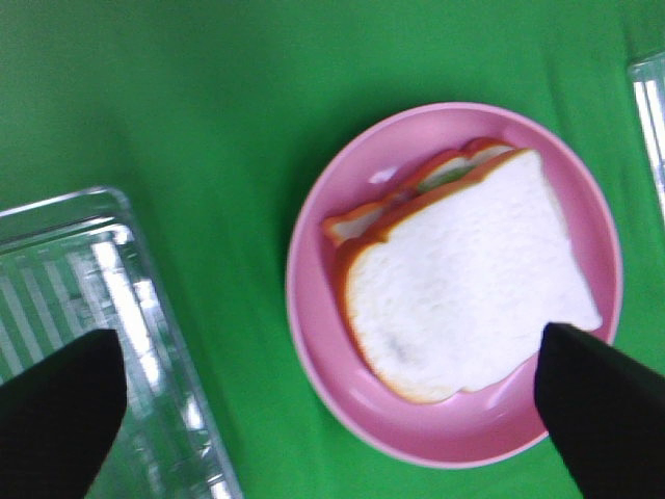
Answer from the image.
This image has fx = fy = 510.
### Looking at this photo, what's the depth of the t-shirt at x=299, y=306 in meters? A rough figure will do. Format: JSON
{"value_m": null}

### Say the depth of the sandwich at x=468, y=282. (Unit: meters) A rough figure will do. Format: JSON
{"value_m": 0.28}

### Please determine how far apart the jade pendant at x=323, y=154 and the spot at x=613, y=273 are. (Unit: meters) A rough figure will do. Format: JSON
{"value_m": null}

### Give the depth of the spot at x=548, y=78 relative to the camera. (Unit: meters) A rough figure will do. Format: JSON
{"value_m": 0.33}

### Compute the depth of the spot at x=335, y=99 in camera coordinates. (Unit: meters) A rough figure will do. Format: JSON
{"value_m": 0.29}

